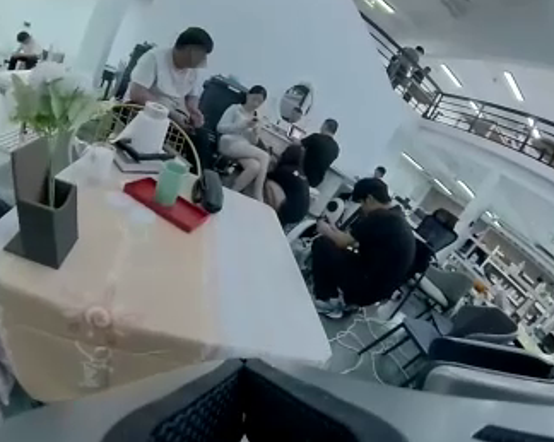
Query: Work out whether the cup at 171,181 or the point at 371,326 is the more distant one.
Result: the point at 371,326
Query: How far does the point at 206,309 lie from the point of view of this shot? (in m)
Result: 0.38 metres
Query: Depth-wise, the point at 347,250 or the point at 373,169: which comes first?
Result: the point at 347,250
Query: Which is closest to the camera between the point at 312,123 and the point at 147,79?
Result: the point at 147,79
